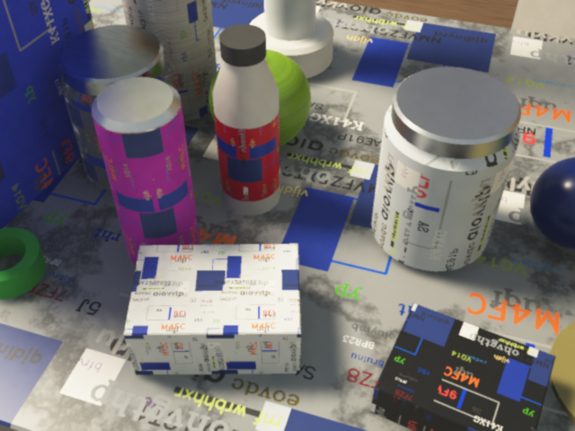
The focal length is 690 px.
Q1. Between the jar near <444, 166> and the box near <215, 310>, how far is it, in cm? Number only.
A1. 16.2

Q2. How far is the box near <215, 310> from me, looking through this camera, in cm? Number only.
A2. 41.2

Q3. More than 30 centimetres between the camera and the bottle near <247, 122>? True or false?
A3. true

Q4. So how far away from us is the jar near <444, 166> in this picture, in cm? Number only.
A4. 41.6

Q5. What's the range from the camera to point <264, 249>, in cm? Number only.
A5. 44.5

